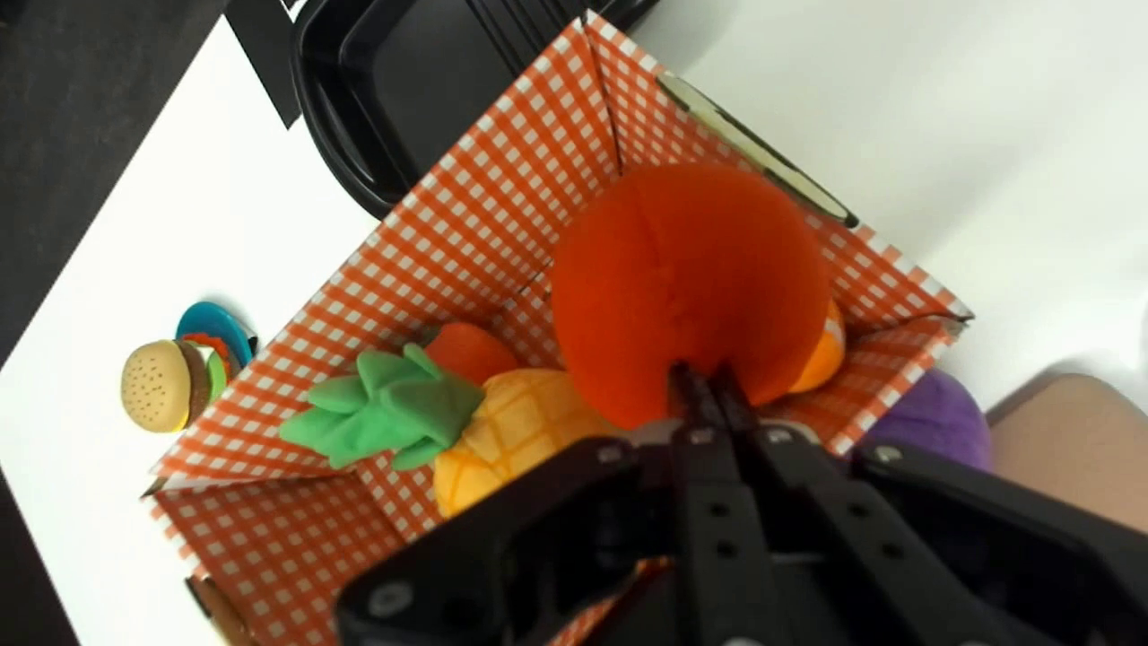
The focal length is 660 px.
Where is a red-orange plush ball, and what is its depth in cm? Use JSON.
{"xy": [691, 279], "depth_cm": 16.3}
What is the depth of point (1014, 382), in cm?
27.9
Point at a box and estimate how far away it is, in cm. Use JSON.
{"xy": [281, 526], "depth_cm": 29.6}
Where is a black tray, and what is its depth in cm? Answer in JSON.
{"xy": [404, 64], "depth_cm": 40.3}
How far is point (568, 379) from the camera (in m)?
0.259
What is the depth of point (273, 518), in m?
0.297
